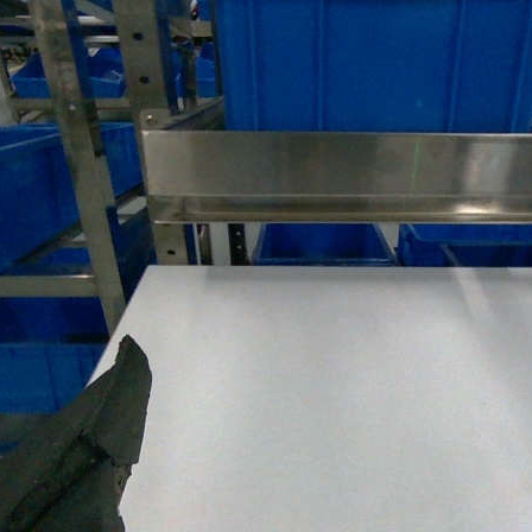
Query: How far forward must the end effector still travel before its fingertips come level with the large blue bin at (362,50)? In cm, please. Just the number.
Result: 43.9
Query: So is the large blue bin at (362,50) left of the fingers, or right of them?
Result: right
